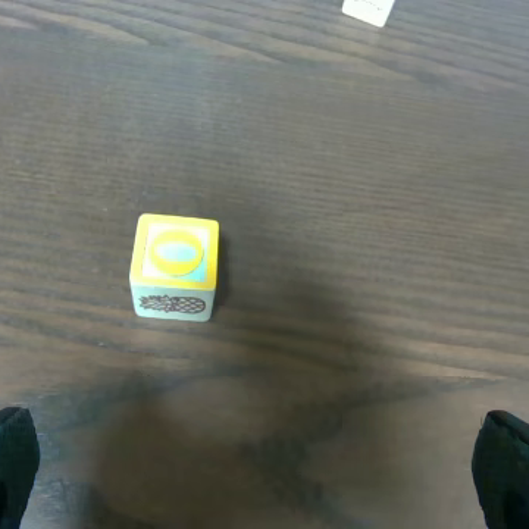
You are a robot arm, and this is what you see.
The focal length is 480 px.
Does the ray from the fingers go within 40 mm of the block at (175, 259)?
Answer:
Yes
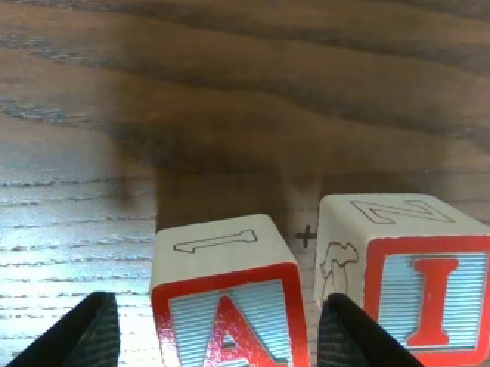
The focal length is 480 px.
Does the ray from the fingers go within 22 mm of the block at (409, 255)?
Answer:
No
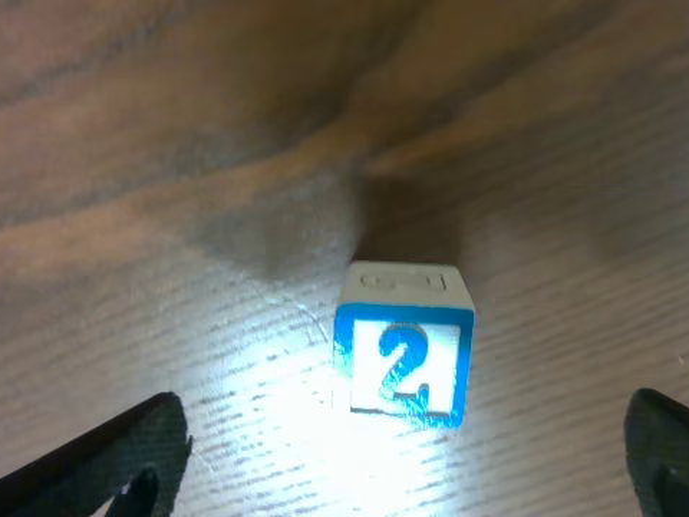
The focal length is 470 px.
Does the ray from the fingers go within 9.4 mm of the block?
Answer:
No
